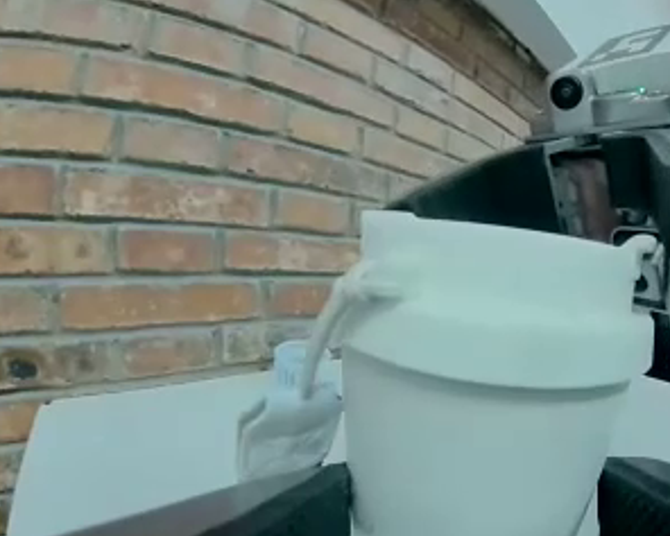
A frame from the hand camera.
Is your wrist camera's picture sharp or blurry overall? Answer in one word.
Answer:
Blurry
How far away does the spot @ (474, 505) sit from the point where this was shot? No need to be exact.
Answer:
5 centimeters
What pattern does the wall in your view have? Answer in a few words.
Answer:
Rows of bricks with mortar lines
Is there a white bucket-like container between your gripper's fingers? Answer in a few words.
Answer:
Yes, between the dark fingers
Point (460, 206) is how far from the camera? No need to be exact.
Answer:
15 centimeters
